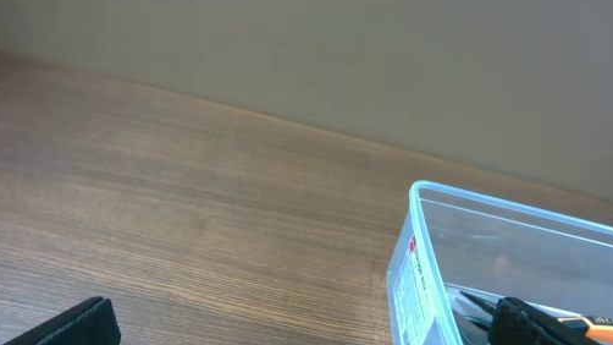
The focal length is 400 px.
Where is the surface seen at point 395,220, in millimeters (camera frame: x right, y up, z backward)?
(100, -55, -448)

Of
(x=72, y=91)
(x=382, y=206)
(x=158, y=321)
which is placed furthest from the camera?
(x=72, y=91)

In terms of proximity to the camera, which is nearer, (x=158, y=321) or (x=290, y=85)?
(x=158, y=321)

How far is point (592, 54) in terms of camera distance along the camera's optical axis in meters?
0.533

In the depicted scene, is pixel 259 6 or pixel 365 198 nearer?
pixel 365 198

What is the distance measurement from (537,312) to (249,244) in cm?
30.2

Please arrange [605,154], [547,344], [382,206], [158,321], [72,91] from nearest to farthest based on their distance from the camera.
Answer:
[547,344] → [158,321] → [382,206] → [72,91] → [605,154]

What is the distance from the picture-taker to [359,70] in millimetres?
576

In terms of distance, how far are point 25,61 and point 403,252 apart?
61.1cm

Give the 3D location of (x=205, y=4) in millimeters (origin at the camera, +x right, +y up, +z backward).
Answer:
(-140, 234, -553)

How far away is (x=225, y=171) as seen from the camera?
0.456 metres

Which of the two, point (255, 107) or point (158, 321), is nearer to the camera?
point (158, 321)

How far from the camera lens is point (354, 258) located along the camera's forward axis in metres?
0.377

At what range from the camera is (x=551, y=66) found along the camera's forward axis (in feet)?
1.794

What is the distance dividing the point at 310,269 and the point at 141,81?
1.425ft

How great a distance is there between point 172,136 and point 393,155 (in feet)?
1.034

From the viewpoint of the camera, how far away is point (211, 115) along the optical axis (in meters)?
0.572

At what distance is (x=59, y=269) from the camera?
0.292 meters

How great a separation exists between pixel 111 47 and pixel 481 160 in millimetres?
597

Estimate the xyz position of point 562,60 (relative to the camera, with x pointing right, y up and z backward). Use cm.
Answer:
(35.2, 15.4, -54.1)

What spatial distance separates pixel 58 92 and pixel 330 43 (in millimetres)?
375

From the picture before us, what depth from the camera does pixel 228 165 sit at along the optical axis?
0.469 metres

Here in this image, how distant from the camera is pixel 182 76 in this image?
0.605 metres
